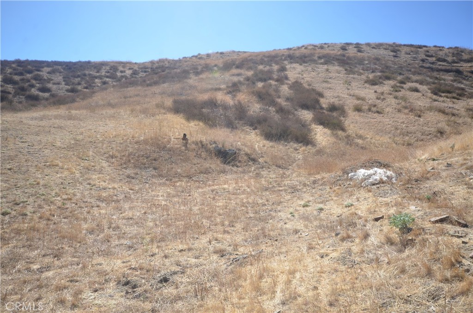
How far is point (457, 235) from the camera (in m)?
5.414
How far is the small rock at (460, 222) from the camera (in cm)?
584.0
